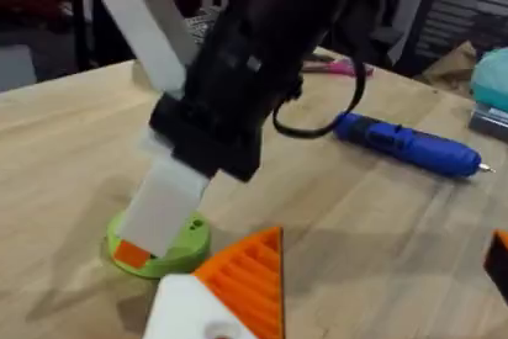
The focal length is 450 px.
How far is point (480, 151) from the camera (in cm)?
70.5
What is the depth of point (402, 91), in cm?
86.3
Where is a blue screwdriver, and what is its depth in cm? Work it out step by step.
Pixel: (444, 155)
Edge pixels: (410, 162), (420, 132)
Span in pixels = sqrt((420 - 410)^2 + (162 - 132)^2) = 32 px
True span ≈ 4.2 cm
Depth = focal length * true span / span in pixels = 450 * 4.2 / 32 = 59.1 cm
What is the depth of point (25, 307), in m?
0.333
